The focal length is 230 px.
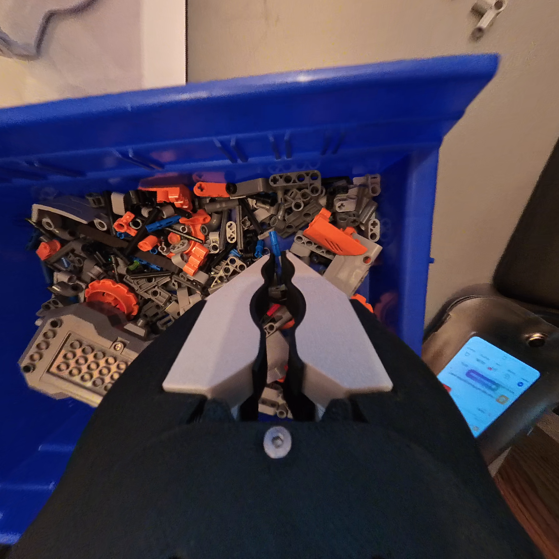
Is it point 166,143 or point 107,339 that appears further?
point 107,339

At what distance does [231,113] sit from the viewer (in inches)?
3.24

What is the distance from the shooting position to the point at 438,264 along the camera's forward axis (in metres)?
0.180

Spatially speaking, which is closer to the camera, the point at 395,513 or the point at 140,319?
the point at 395,513

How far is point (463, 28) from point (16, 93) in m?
0.307

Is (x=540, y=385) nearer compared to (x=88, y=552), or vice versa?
(x=88, y=552)

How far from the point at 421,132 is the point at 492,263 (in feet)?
0.442

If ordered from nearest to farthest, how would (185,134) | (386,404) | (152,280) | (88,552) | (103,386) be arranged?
1. (88,552)
2. (386,404)
3. (185,134)
4. (103,386)
5. (152,280)

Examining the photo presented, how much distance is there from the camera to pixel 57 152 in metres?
0.102

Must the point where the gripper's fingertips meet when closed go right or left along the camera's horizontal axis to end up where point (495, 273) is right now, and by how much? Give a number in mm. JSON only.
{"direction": "right", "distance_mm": 163}

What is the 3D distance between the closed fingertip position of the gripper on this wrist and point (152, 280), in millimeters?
107

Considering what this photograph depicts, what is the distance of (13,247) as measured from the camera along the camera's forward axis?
6.74 inches

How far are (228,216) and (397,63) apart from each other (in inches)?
5.21

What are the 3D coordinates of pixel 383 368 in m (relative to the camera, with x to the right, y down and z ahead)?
(0.030, 0.026, 0.068)

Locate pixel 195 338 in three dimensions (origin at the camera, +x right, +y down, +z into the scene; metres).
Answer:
(-0.028, 0.020, 0.078)

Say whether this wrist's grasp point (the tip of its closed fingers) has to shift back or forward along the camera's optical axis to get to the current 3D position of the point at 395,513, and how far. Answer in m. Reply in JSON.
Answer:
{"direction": "back", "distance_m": 0.112}

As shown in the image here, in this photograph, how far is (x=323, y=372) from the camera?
0.067 metres

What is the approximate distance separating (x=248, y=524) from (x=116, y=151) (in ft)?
0.438

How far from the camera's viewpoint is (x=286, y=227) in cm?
16.7

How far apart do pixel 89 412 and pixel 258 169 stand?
9.85 inches

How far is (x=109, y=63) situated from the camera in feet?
0.528

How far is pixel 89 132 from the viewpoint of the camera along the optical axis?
0.293 ft

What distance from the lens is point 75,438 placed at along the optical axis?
7.39 inches

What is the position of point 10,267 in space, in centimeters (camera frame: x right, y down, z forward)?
(-19.5, -0.8, 16.9)

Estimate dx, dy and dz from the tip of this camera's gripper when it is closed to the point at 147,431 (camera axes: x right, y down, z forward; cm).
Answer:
(-3.1, 5.1, -9.7)

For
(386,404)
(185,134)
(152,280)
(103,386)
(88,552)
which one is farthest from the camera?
(152,280)

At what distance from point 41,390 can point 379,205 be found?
9.97 inches
